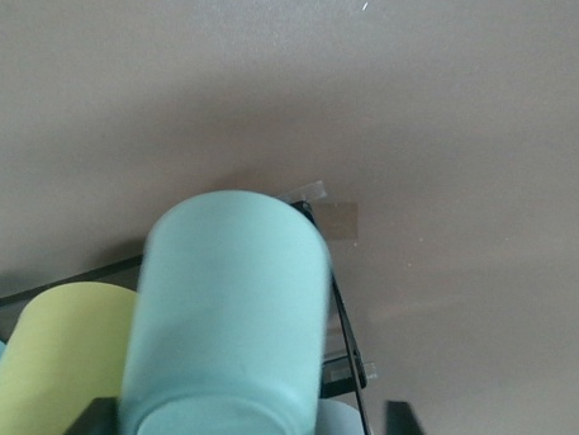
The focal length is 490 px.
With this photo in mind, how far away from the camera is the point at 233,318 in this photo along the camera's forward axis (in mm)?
144

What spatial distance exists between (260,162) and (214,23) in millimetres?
75

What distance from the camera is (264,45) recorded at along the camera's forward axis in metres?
0.25

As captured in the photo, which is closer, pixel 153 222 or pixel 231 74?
pixel 231 74

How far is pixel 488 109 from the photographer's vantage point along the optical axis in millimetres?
268

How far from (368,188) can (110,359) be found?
0.17 m

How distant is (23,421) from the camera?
152mm

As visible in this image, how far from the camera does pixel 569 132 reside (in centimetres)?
27.4

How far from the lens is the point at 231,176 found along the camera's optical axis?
0.902 ft

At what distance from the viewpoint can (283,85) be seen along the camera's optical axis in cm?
26.0

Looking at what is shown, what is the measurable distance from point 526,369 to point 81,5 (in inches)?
13.57

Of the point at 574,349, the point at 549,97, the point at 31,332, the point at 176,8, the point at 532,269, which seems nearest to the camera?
the point at 31,332

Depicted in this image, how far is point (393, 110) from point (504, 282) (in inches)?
5.15

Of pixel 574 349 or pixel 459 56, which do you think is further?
pixel 574 349

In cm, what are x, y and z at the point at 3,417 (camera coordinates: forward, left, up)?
(15.4, 9.2, -6.5)

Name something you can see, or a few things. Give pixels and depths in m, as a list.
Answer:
- mint green cup [228, 336]: 0.139 m

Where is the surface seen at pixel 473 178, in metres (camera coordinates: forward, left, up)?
(0.281, -0.105, 0.022)

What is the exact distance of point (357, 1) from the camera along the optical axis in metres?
0.25
